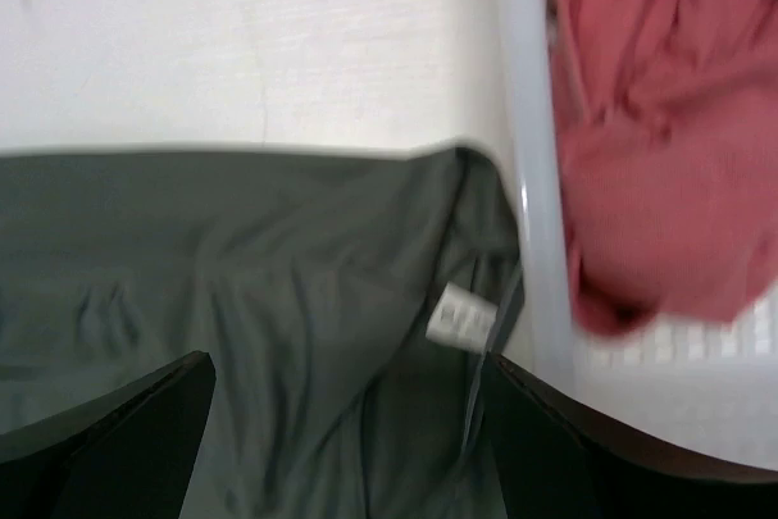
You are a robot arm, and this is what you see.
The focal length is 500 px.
Relative to the gripper, how far over to the left or right is the cloth at column 665, row 77? (Unit: m)
Right: 0.128 meters.
Lateral shift needed to align the end effector with the grey fabric at column 300, row 268? (Unit: m)
Left: 0.032 meters.
How far must the end effector move forward until its tips are level with the cloth at column 665, row 77? (Unit: m)
About 0.122 meters.
Along the approach direction, how far must the gripper still advance to reach the grey fabric at column 300, row 268? (Unit: m)
About 0.112 meters.
